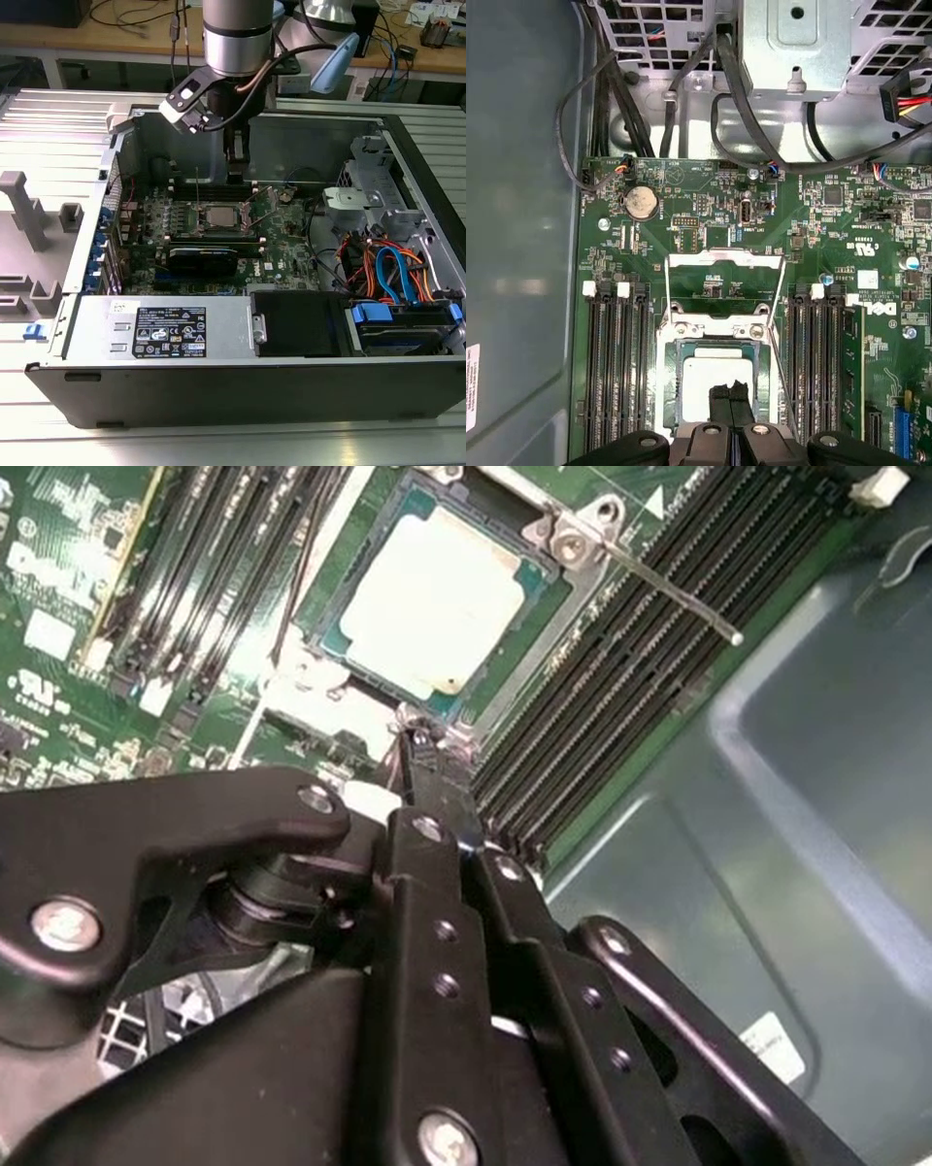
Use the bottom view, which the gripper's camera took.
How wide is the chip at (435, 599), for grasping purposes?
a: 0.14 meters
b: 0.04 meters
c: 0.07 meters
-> b: 0.04 meters
